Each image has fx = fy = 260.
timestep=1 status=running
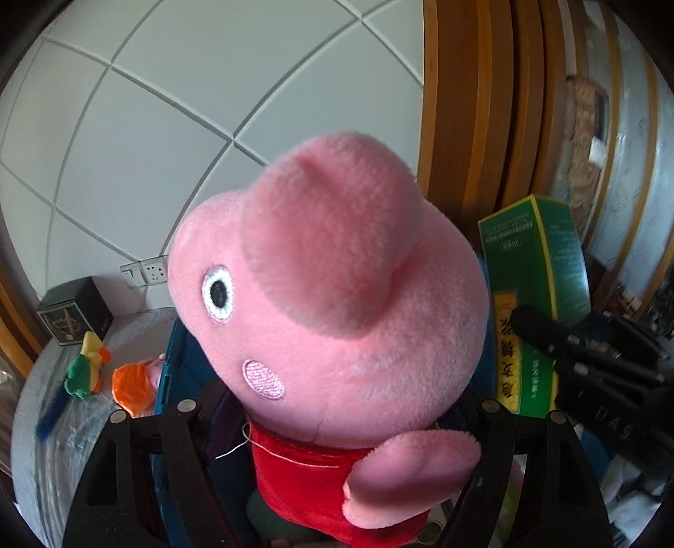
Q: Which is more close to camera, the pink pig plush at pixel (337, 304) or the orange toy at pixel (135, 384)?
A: The pink pig plush is closest.
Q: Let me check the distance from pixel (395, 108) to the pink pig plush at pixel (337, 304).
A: Roughly 25 inches in a straight line.
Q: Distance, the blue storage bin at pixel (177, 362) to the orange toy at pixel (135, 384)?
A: It's about 14 inches.
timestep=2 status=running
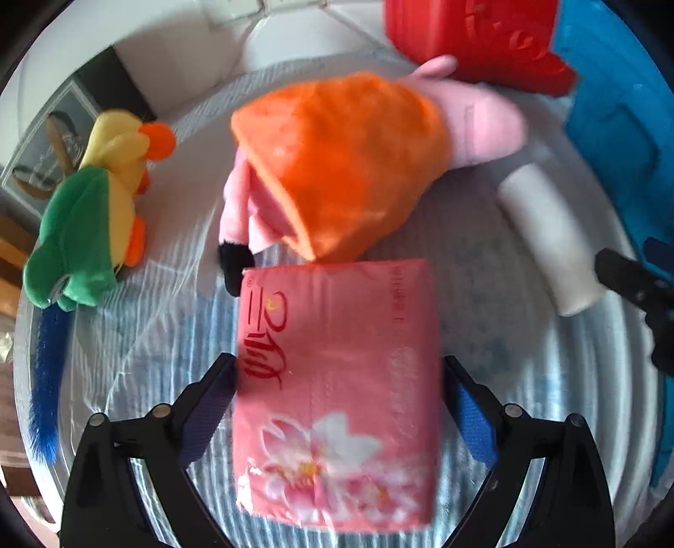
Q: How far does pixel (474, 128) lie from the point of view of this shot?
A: Estimated at 4 inches.
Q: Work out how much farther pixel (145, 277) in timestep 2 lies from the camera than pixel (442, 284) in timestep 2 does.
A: Roughly 1 inch farther from the camera.
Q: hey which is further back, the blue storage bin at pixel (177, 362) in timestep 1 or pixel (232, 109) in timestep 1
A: That's pixel (232, 109) in timestep 1.
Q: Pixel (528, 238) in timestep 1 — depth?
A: I'd say 5 inches.
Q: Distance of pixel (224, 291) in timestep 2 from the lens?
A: Estimated at 6 inches.
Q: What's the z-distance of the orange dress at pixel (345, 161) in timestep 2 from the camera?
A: Approximately 3 inches.
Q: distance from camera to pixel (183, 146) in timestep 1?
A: Maybe 18 inches.
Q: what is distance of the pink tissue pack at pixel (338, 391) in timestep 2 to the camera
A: Somewhere near 3 inches.
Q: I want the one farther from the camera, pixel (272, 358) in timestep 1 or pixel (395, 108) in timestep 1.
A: Pixel (395, 108) in timestep 1 is the farther one.
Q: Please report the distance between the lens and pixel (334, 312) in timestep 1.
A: It's roughly 2 inches from the lens.
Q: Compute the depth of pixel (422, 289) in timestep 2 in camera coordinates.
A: Pixel (422, 289) in timestep 2 sits about 4 inches away.
